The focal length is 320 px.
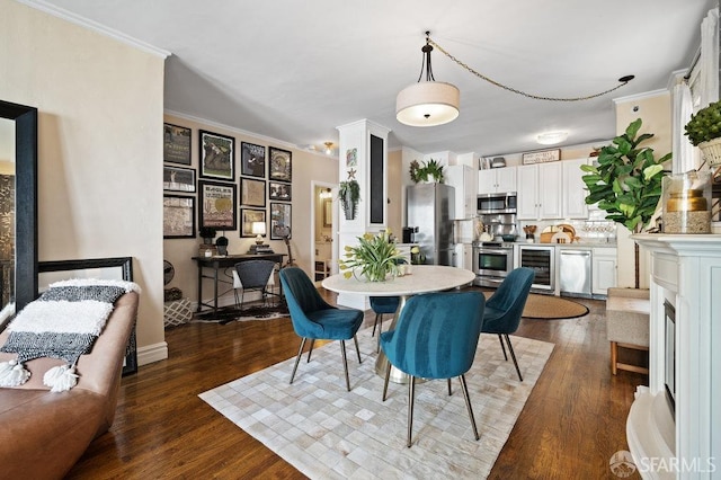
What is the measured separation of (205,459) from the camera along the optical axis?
1612 mm

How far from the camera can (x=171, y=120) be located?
14.0 ft

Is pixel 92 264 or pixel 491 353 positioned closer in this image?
pixel 92 264

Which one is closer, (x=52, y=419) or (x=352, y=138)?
(x=52, y=419)

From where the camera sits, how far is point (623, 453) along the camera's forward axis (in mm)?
1630

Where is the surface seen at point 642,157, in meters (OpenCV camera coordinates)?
(2.80, -0.82, 3.21)

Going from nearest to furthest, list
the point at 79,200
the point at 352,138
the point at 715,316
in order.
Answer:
the point at 715,316
the point at 79,200
the point at 352,138

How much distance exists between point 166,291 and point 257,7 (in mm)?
3248

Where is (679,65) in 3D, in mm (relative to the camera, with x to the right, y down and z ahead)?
(3048, -1661, 3084)

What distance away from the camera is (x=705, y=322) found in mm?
1153

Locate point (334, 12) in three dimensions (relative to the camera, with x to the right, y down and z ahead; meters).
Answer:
(-0.19, -1.63, 2.32)

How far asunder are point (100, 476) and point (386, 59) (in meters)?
3.43

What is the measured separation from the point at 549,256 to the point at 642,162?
2632 mm

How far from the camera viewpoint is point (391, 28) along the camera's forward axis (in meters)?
2.51

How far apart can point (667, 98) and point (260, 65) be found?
14.4ft

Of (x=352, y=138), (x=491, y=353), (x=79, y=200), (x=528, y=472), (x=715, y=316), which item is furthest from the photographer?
(x=352, y=138)

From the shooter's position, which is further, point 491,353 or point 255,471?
point 491,353

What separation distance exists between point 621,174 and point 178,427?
416 centimetres

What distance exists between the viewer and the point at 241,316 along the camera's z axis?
4.23 metres

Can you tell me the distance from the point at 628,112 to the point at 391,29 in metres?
3.22

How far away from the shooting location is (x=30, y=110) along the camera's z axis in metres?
2.17

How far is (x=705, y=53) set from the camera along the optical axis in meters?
2.37

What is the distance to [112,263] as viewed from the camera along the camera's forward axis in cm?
253
